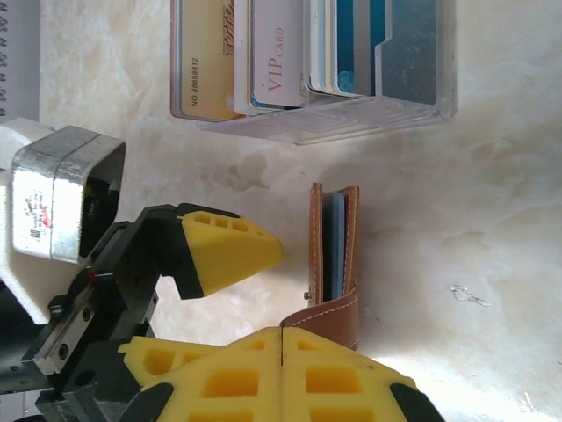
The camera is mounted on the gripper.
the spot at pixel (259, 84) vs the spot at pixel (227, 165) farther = spot at pixel (227, 165)
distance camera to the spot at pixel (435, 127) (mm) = 173
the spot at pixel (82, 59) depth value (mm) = 464
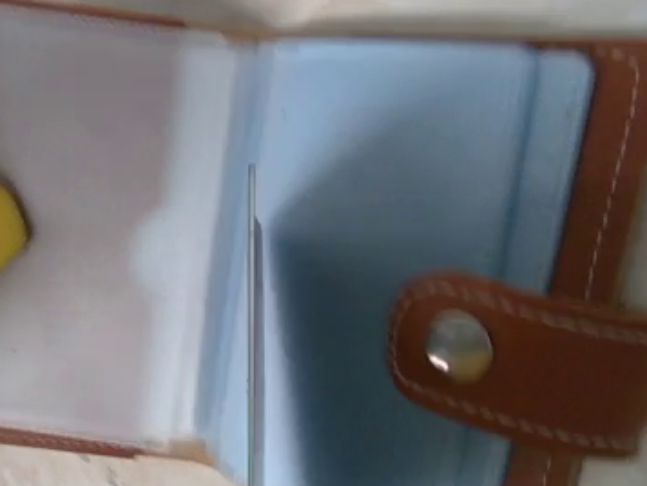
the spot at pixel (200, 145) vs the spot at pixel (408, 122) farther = spot at pixel (200, 145)
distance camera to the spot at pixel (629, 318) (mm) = 110
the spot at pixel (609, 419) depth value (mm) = 110
